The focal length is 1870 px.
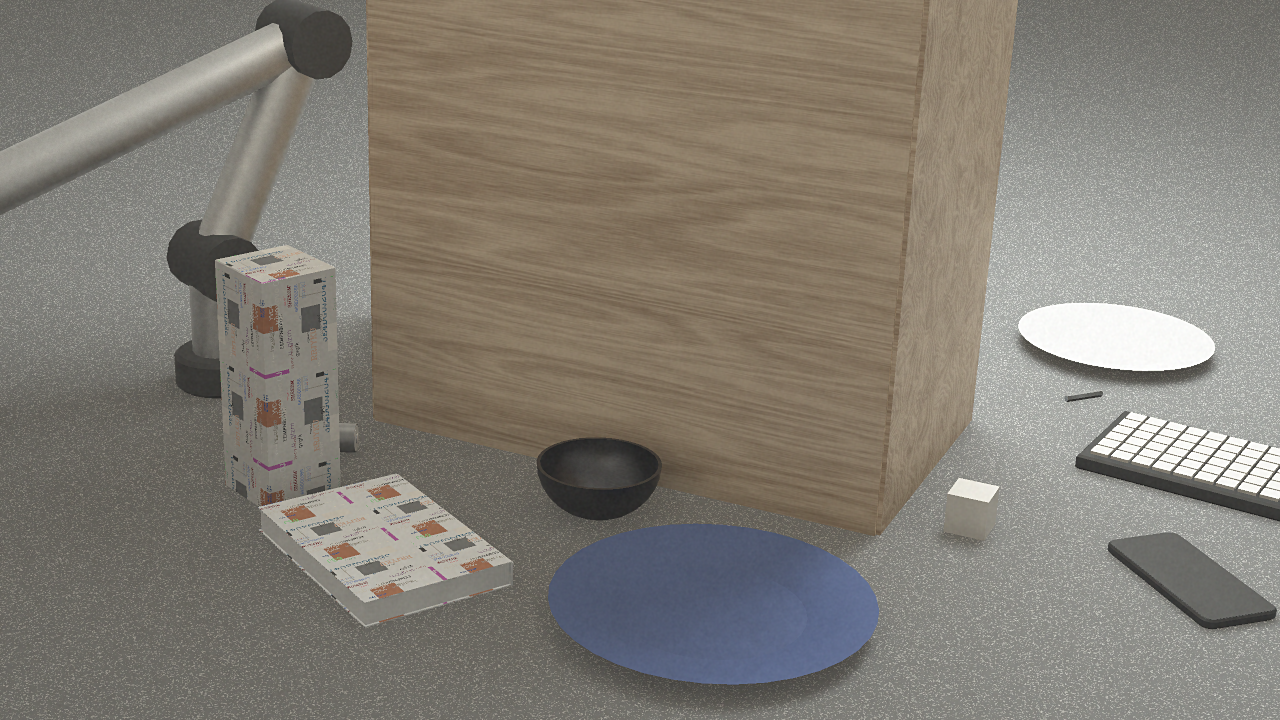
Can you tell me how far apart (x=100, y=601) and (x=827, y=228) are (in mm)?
627

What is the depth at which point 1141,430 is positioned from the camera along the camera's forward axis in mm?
1743

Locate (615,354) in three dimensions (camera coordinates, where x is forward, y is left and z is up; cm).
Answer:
(160.5, 2.1, 0.5)

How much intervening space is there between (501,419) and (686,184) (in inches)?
11.69

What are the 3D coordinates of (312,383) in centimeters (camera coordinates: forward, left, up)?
(153.7, 26.9, -1.9)

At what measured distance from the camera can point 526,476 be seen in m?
1.64

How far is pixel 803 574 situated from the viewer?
1464 millimetres

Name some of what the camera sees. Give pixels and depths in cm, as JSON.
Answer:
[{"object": "plate", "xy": [713, 604], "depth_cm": 142.6}, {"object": "bowl", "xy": [598, 471], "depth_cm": 161.5}]

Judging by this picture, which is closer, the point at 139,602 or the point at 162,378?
the point at 139,602

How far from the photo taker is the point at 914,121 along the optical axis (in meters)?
1.43

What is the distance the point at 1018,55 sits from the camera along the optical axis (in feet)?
11.10

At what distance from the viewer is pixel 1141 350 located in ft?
6.48

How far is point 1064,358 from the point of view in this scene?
1.96m

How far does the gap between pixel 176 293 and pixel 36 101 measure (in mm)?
919

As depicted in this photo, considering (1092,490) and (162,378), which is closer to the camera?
(1092,490)

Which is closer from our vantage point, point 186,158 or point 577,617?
point 577,617

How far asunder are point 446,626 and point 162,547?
26.1 centimetres

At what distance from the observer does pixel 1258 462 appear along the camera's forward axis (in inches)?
66.50
